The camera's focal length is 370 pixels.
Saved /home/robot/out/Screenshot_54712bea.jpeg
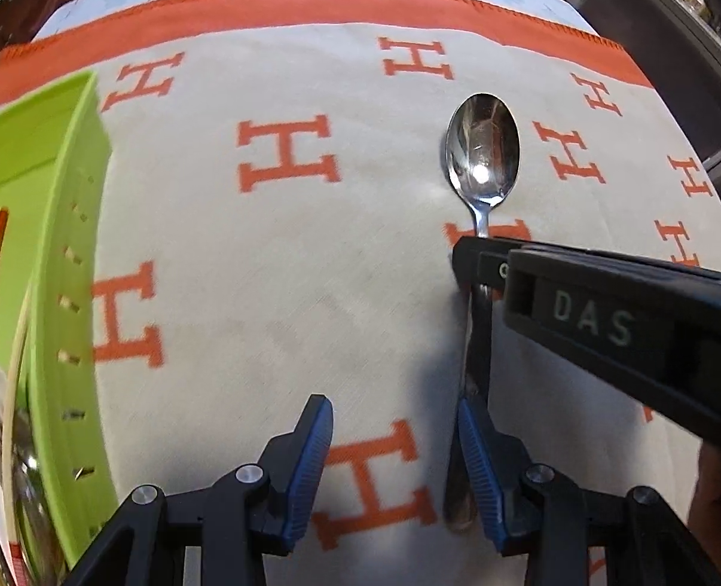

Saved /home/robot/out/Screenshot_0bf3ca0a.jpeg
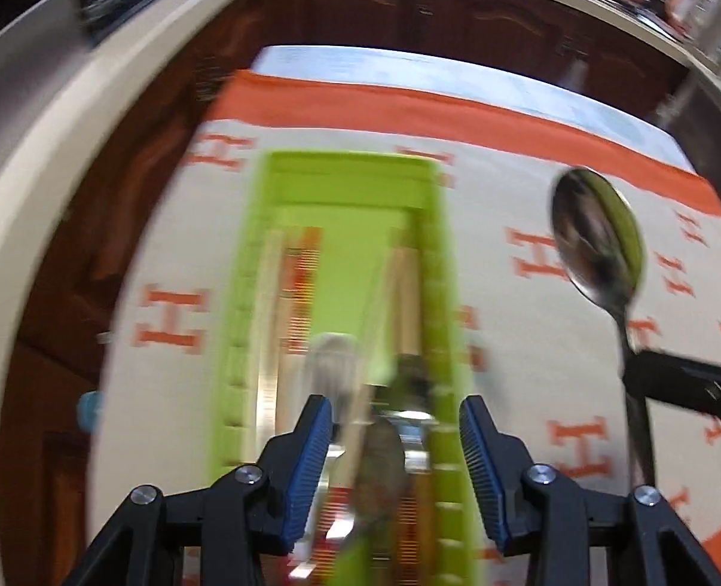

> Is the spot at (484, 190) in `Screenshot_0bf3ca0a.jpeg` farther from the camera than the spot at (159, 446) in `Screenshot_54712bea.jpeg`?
Yes.
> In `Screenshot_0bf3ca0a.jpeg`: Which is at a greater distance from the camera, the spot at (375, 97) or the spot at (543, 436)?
The spot at (375, 97).
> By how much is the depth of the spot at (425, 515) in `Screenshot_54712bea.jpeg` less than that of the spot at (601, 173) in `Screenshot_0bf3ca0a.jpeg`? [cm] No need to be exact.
20 centimeters.
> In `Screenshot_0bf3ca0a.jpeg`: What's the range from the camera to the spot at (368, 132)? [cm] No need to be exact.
31 centimeters.
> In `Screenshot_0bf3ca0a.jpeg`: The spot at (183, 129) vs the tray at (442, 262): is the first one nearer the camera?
No.
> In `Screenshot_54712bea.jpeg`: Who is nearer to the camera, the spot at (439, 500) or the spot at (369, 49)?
The spot at (439, 500).
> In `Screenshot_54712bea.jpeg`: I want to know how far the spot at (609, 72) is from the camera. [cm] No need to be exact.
26 centimeters.
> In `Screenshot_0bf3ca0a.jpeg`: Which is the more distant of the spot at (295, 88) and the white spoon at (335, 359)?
The spot at (295, 88).
